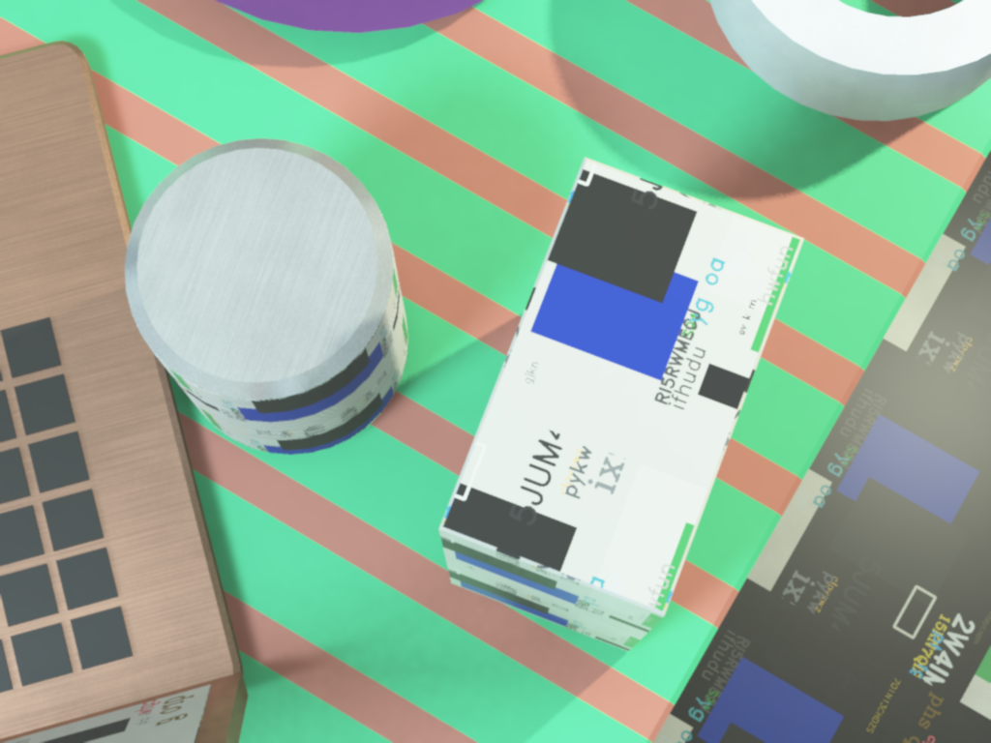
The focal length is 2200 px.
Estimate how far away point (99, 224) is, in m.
0.706
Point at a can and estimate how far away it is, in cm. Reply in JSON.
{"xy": [270, 294], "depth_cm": 60.1}
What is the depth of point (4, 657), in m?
0.679
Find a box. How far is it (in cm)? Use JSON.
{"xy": [615, 405], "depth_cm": 55.2}
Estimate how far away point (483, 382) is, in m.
0.708
